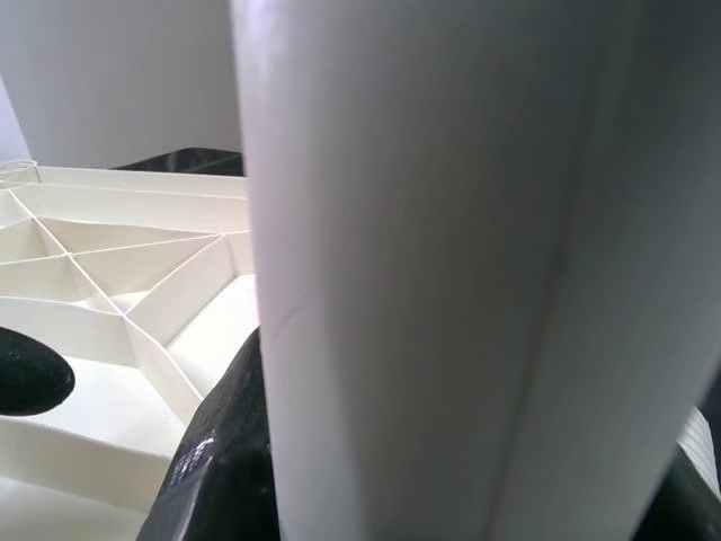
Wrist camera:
Between the point at (506, 496) and the point at (427, 263), how far is it (inches)? Reply in plain English.
Close to 1.5 inches.
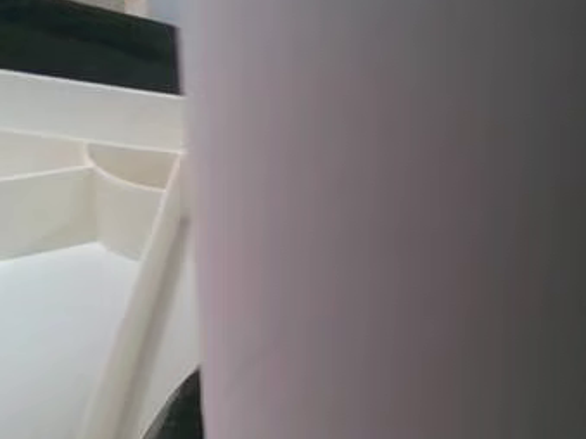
Between the point at (303, 99) and the point at (12, 251), how far is it (inches)? Reply in plain English.
Close to 9.1 inches.
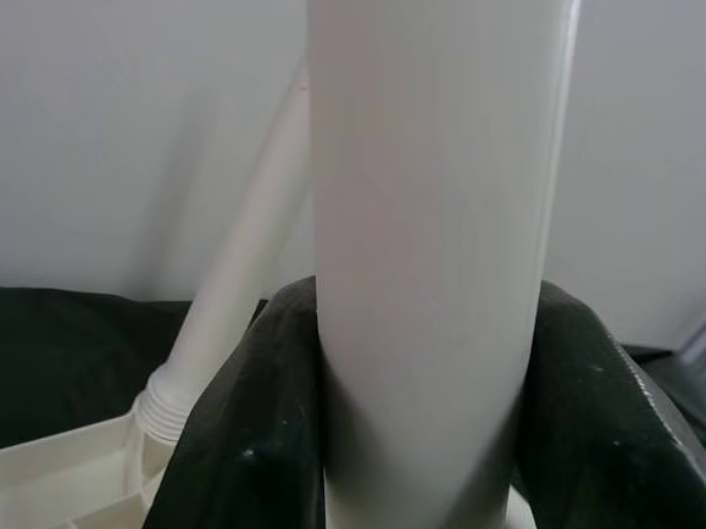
Between the point at (161, 171) and the point at (378, 383), how far is it (inches)? Reply in plain English.
Close to 17.1 inches.
